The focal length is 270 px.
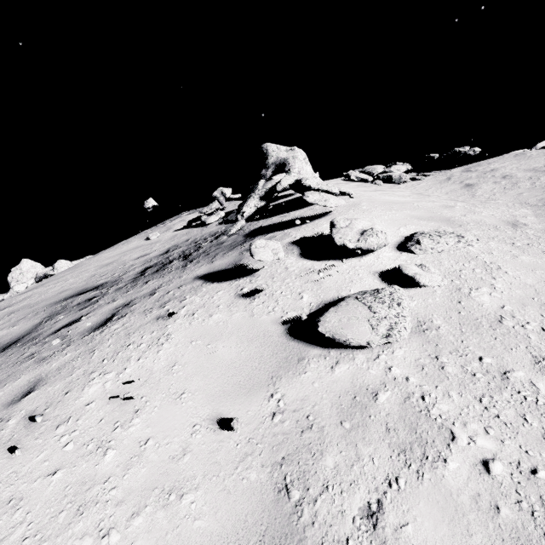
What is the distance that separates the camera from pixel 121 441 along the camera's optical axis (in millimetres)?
2107

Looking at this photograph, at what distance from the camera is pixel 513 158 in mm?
11531

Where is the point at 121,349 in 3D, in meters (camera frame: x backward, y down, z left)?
(-3.14, 0.89, 1.74)

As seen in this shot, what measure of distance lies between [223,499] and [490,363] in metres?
2.19

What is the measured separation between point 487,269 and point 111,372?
4.49 meters

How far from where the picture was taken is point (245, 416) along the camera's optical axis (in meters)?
2.11

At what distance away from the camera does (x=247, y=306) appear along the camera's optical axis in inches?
137

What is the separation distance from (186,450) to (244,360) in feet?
3.00

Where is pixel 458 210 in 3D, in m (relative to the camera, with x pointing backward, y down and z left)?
(-5.92, -1.34, -4.04)

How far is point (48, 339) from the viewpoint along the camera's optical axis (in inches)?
169

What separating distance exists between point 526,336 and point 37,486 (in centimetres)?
397

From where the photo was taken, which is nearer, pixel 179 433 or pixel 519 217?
pixel 179 433

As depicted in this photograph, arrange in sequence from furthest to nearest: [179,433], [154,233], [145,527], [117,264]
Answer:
[154,233] > [117,264] > [179,433] > [145,527]

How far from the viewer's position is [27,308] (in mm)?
6152

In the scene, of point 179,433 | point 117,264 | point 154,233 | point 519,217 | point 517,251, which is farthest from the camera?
point 154,233

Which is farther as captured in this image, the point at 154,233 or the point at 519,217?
the point at 154,233

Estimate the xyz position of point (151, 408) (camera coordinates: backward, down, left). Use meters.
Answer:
(-2.38, 1.19, 1.06)

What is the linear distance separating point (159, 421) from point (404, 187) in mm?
12464

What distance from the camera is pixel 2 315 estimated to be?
6.10 meters

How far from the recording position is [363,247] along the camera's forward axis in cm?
389

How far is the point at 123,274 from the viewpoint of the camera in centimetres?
701

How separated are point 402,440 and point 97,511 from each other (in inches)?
75.7
